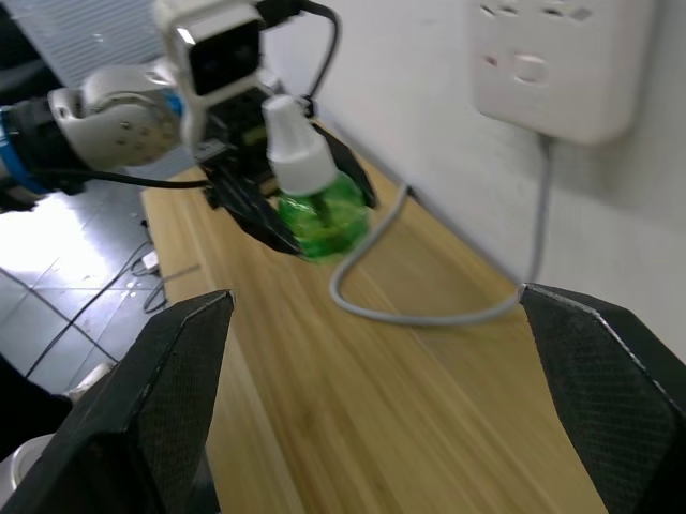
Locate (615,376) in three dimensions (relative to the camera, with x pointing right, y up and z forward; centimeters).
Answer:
(4.6, -2.0, 6.9)

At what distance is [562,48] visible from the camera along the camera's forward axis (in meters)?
0.187

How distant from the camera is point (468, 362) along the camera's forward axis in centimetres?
34.1

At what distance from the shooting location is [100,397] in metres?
0.062

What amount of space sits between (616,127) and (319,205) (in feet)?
0.488

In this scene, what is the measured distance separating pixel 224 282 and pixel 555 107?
0.376 m

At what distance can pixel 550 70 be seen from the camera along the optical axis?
0.198 metres

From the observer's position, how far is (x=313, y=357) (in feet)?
1.239

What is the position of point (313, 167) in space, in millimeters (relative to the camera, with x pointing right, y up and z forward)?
(-13, 44, 200)

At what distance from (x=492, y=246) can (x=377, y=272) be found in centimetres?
11.6

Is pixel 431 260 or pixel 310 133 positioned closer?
pixel 310 133

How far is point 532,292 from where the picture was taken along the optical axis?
3.92 inches

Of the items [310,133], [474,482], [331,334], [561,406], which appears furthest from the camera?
[331,334]

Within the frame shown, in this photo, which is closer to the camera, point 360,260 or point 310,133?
point 310,133

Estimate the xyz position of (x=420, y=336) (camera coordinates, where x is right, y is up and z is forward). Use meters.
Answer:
(0.069, -0.068, 0.366)

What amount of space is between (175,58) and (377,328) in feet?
0.876

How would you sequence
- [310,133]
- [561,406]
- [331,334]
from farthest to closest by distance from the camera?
1. [331,334]
2. [310,133]
3. [561,406]

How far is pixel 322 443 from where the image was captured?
1.065 feet

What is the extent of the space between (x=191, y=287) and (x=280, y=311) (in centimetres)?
13.0

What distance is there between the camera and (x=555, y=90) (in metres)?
0.202

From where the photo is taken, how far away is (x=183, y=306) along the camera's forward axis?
88 millimetres

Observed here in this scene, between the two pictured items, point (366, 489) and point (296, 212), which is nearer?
point (296, 212)

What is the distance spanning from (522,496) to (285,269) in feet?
0.988
